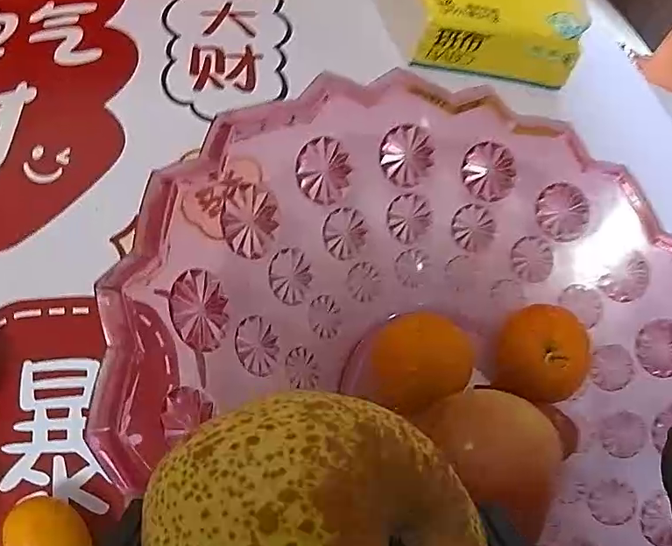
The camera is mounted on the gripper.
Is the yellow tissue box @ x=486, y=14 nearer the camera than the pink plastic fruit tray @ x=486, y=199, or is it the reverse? The pink plastic fruit tray
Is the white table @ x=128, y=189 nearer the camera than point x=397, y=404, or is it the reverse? Point x=397, y=404
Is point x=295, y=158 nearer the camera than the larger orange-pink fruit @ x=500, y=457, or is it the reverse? The larger orange-pink fruit @ x=500, y=457
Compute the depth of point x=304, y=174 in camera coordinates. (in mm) 223 mm
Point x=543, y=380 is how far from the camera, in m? 0.217 m
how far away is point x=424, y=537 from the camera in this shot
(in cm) 8.2 cm
